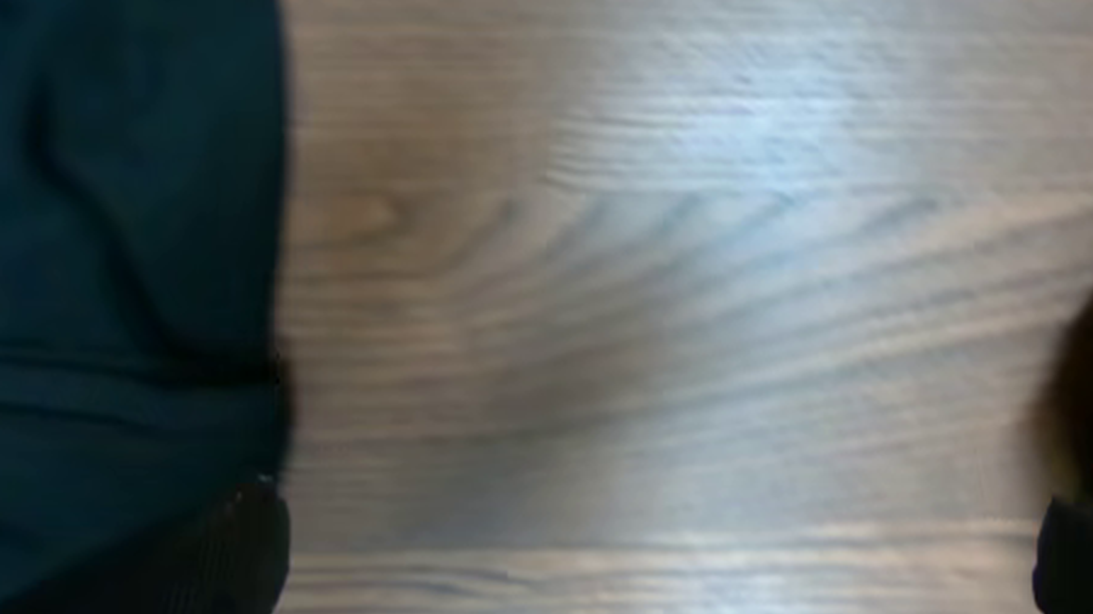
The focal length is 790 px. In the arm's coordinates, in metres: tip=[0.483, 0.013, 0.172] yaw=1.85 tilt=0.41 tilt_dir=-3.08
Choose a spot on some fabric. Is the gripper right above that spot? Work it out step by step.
Fabric: at (88, 66)
Spot straight below the gripper: (614, 308)
Gap right in the image ~ -0.155 m
Gap up in the image ~ 0.076 m
Image right, in the arm's axes = (cos(yaw), sin(yaw)) = (cos(1.85), sin(1.85)) = (-0.276, 0.961)
Image up, in the arm's axes = (-sin(yaw), cos(yaw)) = (-0.961, -0.276)
Move = gap right * image right + gap up * image up = -0.155 * (-0.276, 0.961) + 0.076 * (-0.961, -0.276) = (-0.030, -0.170) m
New position = tip + move = (0.483, 0.013) + (-0.030, -0.170) = (0.453, -0.157) m
Distance to move = sqrt((-0.030)**2 + (-0.170)**2) = 0.173 m
Lined up (within 0.02 m)? 0.173 >= 0.02, so no
